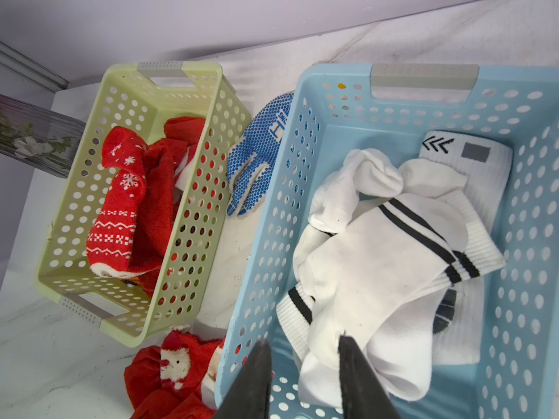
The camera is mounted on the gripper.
Q: Where the blue basket at <545, 226> is the reference, is the white socks at <373, 263> right or left of it in the photo? Format: JSON
A: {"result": "left"}
Q: Say the robot moves its gripper 50 mm forward in the direction it's pointing. Would the fingertips end up past where they'd be level with the blue basket at <545, 226>? Format: JSON
A: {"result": false}
Q: Would a 63 mm forward shift leave the gripper's fingertips beyond the white socks at <373, 263>? Format: JSON
A: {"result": false}
